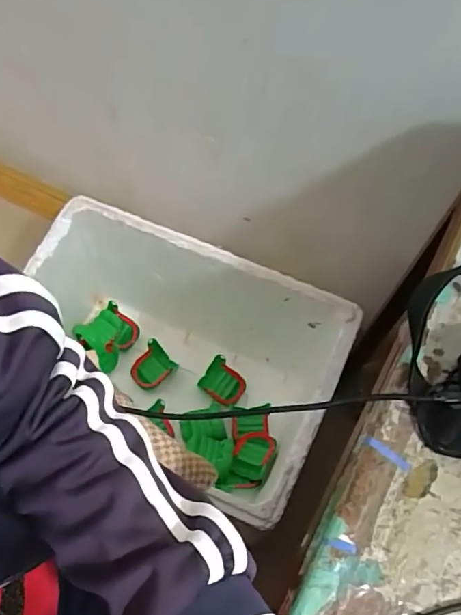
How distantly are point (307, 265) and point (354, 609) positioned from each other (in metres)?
0.881

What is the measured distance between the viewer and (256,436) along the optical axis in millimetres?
1051

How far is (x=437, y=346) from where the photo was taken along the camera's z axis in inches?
18.17

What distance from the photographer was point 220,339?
1.192m

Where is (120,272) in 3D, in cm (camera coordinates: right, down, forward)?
(-24.6, -5.4, 114.0)

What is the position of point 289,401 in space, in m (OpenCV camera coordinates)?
(0.126, 0.224, 1.114)

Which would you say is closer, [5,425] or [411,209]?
[5,425]

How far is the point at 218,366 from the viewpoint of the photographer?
1.132 metres

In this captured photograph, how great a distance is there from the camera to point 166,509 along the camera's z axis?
262 mm

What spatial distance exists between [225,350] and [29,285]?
0.957 metres

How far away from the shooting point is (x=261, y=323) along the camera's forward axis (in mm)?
1099

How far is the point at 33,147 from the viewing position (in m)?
1.253

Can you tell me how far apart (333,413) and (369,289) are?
0.868ft

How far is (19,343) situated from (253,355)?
3.141ft

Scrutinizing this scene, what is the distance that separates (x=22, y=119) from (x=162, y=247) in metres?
0.463

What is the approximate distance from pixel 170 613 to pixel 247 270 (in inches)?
31.55

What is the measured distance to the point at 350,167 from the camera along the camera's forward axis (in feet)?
3.111

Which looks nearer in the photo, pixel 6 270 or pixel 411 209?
pixel 6 270

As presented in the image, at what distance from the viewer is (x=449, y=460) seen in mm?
403

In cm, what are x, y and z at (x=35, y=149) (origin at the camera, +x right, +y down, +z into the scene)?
(-45.2, -32.2, 125.4)
